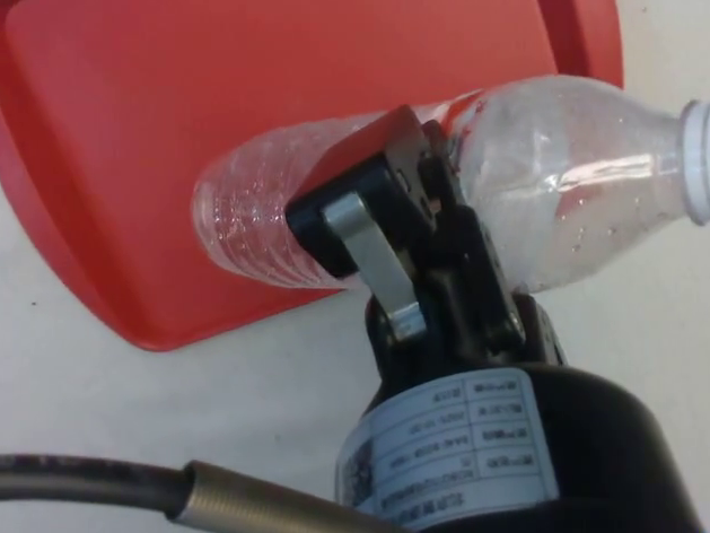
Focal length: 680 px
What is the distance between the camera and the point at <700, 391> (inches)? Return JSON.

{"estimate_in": 19.2}

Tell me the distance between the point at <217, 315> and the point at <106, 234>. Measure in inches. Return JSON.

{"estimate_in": 3.7}

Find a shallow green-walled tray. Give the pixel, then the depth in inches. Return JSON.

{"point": null, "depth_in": null}

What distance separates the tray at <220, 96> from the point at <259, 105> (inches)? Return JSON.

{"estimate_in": 1.0}

